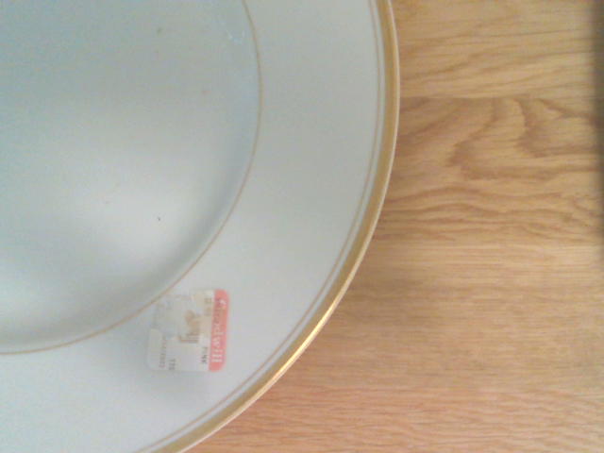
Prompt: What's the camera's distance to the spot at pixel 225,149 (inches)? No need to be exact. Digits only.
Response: 8

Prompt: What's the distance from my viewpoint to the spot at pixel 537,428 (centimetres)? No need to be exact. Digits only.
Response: 19

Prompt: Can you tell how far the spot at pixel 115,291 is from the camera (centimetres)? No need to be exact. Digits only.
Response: 19

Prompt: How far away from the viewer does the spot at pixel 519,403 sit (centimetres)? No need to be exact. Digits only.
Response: 19

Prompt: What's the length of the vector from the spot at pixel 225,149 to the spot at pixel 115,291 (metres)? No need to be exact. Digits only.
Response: 0.06

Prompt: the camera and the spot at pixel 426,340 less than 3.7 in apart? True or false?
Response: false

